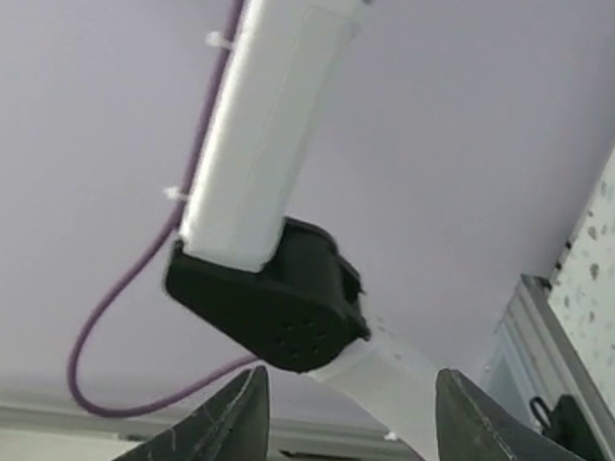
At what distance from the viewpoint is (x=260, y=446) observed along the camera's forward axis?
5.18 inches

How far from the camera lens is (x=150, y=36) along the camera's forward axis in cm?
67.2

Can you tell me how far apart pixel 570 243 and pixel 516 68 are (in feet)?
0.712

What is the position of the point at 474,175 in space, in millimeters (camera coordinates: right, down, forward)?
(189, -61, 750)

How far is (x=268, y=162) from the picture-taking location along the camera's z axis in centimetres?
37.4

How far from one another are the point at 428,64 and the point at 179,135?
0.268 m

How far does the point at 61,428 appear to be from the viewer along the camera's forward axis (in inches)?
35.26

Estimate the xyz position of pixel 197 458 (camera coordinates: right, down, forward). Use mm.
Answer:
(-15, 31, 90)

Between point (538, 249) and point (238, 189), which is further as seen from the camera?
point (538, 249)

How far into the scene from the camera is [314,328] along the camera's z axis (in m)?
0.422

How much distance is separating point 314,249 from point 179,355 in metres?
0.474

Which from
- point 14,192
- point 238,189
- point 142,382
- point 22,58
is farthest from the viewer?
point 142,382

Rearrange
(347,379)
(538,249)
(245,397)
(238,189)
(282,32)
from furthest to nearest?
(538,249) → (347,379) → (238,189) → (282,32) → (245,397)

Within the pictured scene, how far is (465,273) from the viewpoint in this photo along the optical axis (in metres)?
0.816

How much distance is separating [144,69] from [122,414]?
454 millimetres

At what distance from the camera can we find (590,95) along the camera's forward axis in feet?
2.307

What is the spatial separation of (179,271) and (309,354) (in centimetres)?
10.4

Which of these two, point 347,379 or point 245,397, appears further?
point 347,379

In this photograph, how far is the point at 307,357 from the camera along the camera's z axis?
1.433 feet

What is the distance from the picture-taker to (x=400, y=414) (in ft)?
1.629

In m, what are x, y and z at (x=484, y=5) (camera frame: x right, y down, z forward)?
(0.174, -0.219, 0.660)

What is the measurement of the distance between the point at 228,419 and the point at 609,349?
60.3 cm

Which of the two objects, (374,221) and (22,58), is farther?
(374,221)
